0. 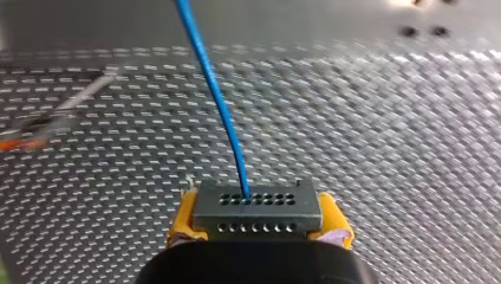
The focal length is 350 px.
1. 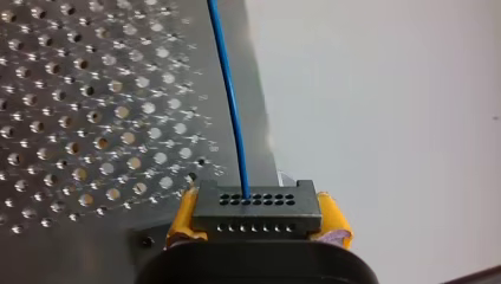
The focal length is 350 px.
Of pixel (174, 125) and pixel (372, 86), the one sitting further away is pixel (372, 86).
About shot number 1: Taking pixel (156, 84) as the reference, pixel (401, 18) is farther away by 2 inches.
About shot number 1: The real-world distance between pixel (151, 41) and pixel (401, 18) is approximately 9 inches.
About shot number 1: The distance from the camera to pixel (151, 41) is 11 inches.
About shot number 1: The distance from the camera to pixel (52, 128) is 10 inches.
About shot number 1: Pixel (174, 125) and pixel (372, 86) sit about 7 inches from each other.
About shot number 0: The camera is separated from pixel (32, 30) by 14 inches.
